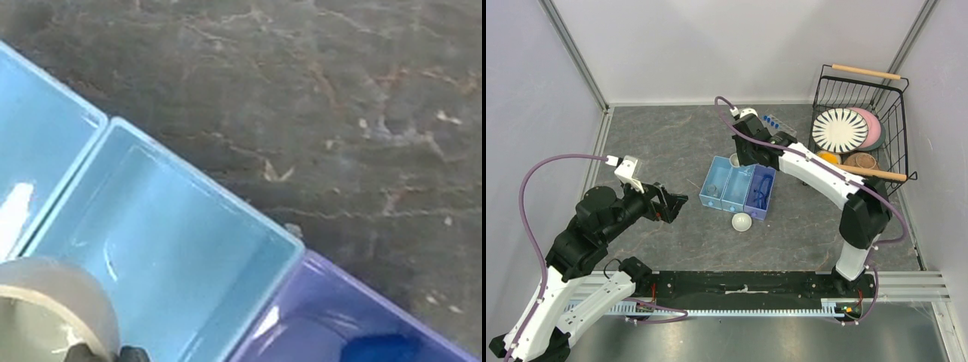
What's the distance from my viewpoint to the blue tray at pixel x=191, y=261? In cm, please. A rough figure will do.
roughly 30cm
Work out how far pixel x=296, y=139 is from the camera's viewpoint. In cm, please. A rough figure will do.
roughly 31cm
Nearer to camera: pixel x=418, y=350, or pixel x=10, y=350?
pixel x=10, y=350
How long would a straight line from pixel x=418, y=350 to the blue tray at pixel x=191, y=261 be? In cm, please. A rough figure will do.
roughly 9cm
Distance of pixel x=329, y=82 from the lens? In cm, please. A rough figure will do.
roughly 31cm
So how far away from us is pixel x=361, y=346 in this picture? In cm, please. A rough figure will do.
roughly 28cm
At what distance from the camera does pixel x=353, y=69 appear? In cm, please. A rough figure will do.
roughly 31cm
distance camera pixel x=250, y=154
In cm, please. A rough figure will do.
roughly 31cm
